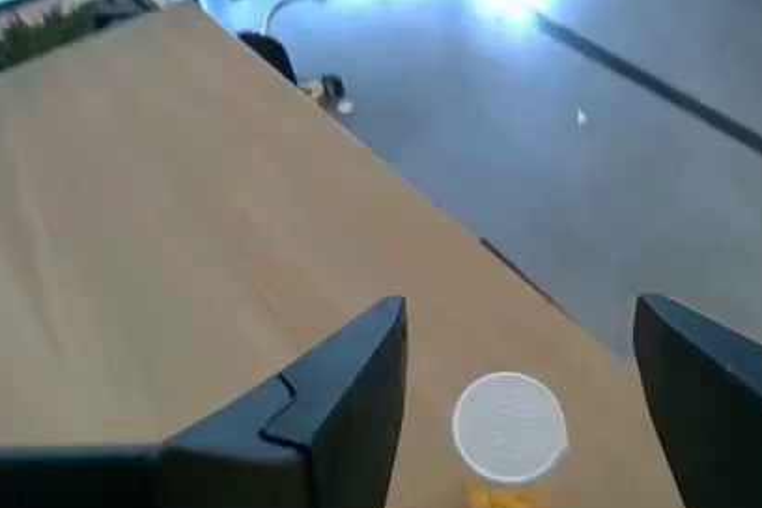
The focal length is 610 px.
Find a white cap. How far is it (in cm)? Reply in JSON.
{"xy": [508, 419], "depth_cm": 14.0}
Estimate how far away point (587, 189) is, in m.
1.568
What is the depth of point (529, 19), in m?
2.100
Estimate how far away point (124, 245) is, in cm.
25.0
